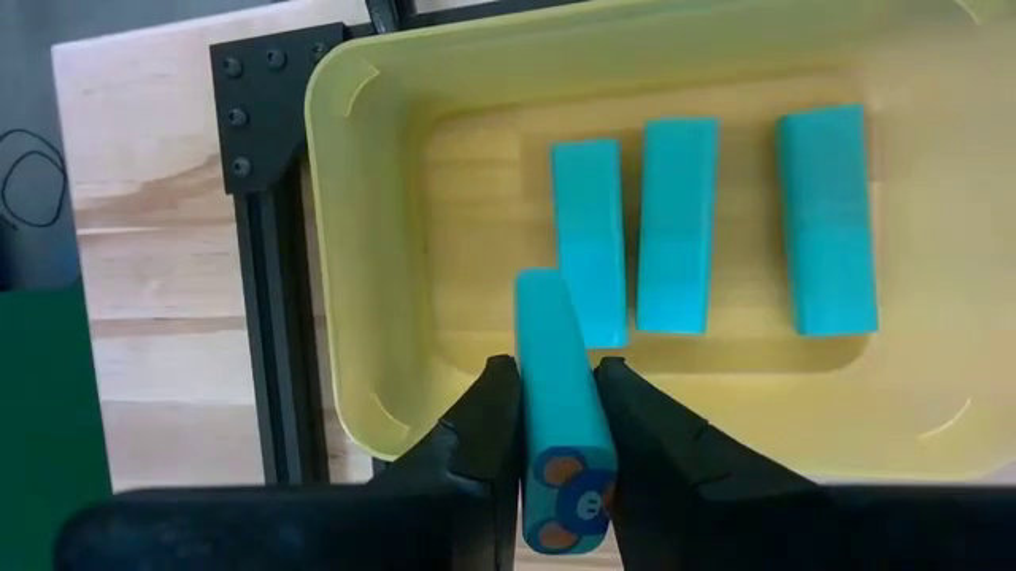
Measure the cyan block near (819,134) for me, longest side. Approx. 0.075 m
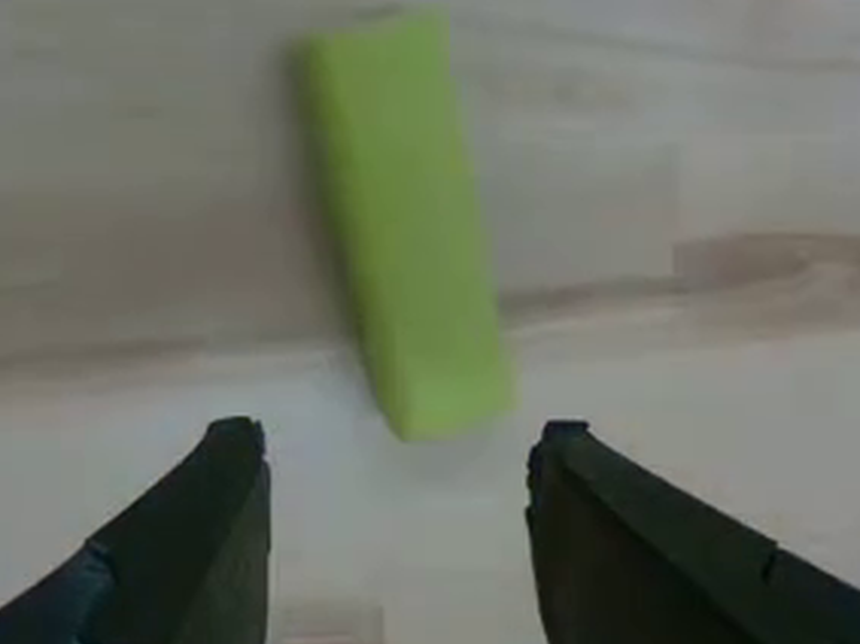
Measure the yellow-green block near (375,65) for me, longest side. Approx. 0.076 m
